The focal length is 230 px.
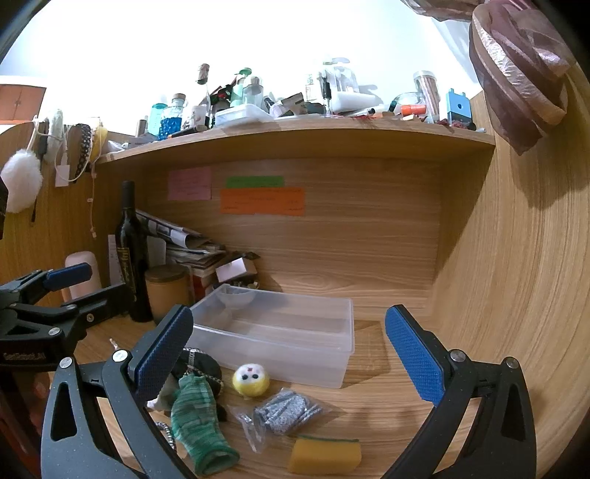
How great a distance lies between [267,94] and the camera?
431 mm

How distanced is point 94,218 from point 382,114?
1.961 feet

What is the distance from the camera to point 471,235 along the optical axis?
0.295 m

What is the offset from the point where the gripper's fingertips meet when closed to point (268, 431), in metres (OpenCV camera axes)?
(-0.022, 0.156, 0.045)

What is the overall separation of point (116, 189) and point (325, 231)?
53.4cm

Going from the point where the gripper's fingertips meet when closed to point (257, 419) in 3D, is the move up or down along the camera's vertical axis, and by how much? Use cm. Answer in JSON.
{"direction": "down", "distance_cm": 15.9}

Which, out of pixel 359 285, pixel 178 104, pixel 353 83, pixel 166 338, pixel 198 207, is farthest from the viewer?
pixel 198 207

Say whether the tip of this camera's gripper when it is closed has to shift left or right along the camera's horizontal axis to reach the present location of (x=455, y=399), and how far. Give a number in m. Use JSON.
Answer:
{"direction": "right", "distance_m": 0.048}

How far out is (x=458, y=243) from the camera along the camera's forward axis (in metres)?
0.343

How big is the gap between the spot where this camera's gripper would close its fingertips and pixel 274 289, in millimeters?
425

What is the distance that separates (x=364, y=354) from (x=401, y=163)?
1.276 feet

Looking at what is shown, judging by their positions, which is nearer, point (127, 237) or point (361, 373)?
point (361, 373)

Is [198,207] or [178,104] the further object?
[198,207]

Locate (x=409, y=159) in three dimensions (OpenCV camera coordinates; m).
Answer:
(0.255, -0.179, 0.410)

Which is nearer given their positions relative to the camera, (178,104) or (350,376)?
(350,376)

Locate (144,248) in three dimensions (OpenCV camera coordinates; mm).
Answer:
(-288, 9, 388)

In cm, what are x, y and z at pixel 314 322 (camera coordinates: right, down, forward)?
(4.8, 14.8, 41.1)

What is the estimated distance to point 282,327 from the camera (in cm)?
42.6

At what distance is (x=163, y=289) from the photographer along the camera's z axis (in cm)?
36.1

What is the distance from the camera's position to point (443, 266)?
404 millimetres

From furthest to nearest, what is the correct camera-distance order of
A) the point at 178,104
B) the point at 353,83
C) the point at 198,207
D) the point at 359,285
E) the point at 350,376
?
1. the point at 198,207
2. the point at 359,285
3. the point at 353,83
4. the point at 178,104
5. the point at 350,376

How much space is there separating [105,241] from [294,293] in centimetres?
48.7

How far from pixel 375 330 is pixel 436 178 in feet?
1.161

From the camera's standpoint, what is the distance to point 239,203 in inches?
20.69

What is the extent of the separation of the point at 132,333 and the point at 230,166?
43.3 centimetres

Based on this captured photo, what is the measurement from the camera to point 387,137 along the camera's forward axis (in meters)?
0.276

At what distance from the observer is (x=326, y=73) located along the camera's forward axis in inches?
14.87
